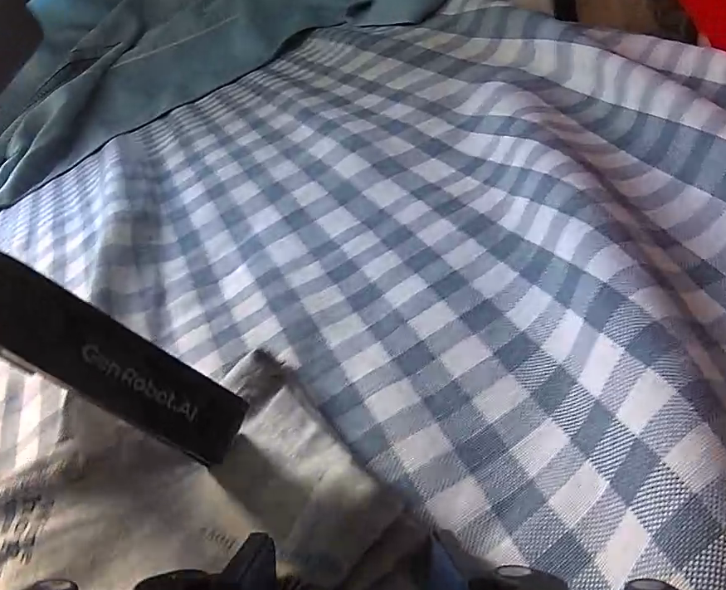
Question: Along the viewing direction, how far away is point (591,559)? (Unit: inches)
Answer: 5 inches

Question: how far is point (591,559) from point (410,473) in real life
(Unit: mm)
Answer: 62 millimeters

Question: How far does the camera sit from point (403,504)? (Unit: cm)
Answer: 16 centimeters

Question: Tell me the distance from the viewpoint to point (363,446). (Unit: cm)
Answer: 19 centimeters

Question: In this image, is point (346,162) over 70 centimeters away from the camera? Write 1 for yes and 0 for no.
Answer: 0

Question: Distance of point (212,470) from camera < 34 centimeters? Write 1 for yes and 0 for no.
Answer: 1

